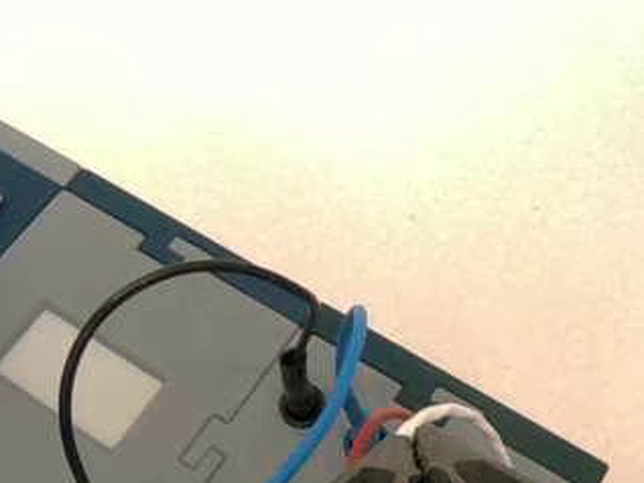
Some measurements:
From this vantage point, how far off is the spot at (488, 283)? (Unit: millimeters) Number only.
290
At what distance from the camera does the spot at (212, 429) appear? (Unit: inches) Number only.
10.0
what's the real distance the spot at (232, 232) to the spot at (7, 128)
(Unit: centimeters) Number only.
9.0
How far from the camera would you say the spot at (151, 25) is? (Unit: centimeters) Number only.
37.0
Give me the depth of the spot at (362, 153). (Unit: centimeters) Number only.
32.3
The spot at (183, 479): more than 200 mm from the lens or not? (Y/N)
Y
